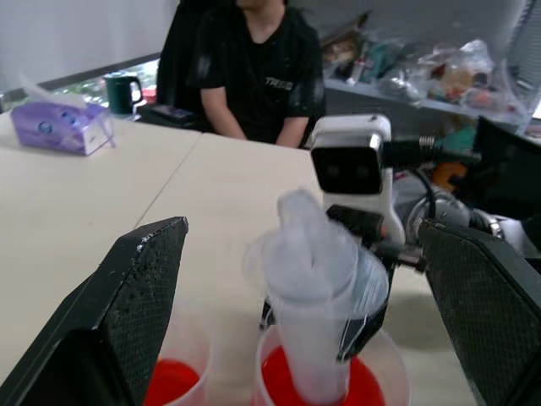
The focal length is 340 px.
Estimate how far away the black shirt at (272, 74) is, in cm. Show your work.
Real size ~ 41.9 cm
Edge pixels: (190, 73), (321, 75)
Apparent size = sqrt((321 - 190)**2 + (75 - 73)**2) = 131 px
Distance from the camera = focal length * real size / apparent size = 340 * 41.9 / 131 = 108.7 cm
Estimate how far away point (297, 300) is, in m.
0.15
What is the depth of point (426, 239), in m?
0.10
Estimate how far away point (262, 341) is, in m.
0.20
